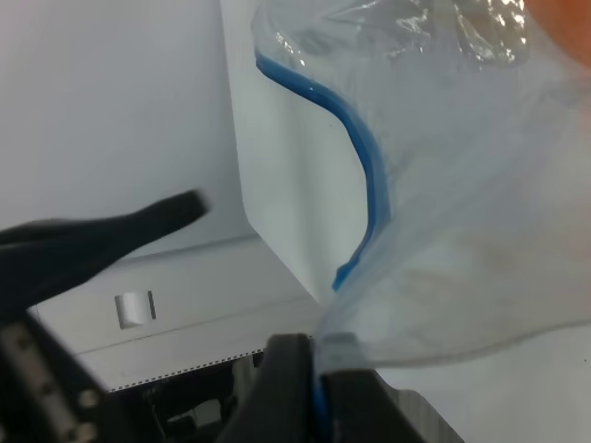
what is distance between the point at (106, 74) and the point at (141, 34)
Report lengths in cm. 5.5 centimetres
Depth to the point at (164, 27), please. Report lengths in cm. 71.9 centimetres
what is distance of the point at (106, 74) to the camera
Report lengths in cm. 72.1 centimetres
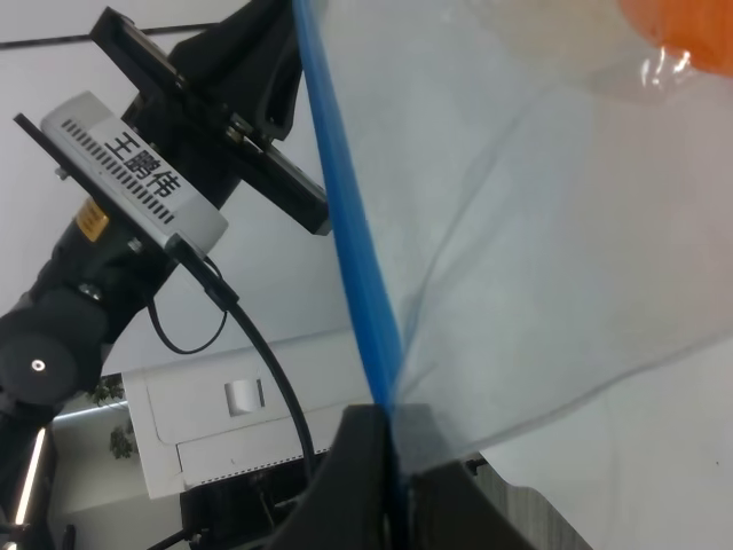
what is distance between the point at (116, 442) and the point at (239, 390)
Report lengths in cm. 265.0 centimetres
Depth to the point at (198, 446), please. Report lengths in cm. 126.9 centimetres
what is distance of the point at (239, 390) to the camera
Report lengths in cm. 124.7 centimetres
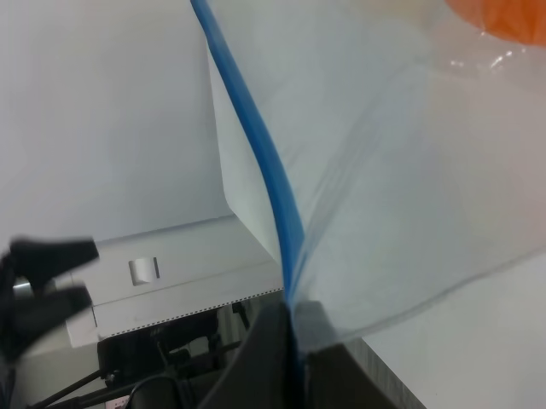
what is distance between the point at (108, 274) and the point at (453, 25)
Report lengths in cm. 109.3 centimetres
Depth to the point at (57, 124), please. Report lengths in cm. 70.2 centimetres
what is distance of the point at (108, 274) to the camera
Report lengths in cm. 122.0 centimetres
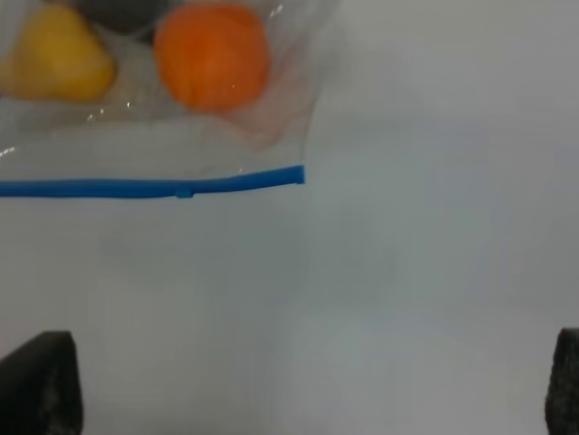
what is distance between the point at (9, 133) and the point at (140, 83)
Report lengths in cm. 12.9 centimetres
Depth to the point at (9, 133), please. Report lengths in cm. 52.6 centimetres
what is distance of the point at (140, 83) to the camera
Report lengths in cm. 48.7 centimetres
